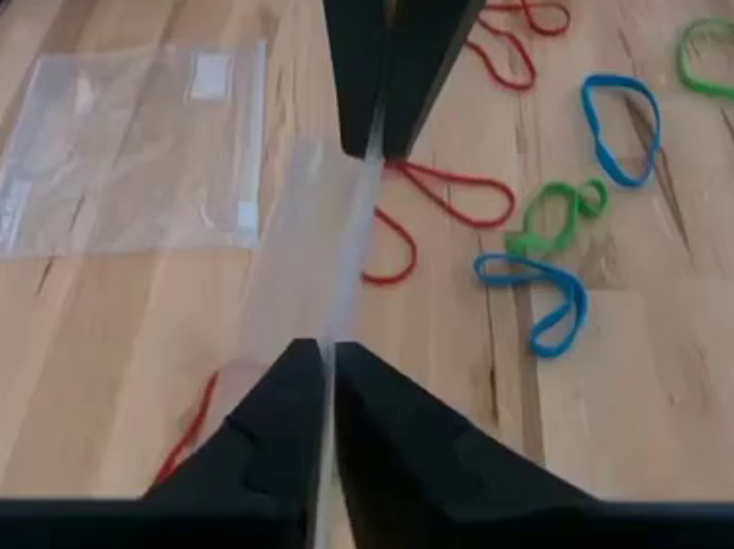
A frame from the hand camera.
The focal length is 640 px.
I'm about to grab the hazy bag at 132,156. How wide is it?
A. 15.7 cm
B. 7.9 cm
A
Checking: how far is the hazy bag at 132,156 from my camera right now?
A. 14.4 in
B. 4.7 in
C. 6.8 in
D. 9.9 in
A
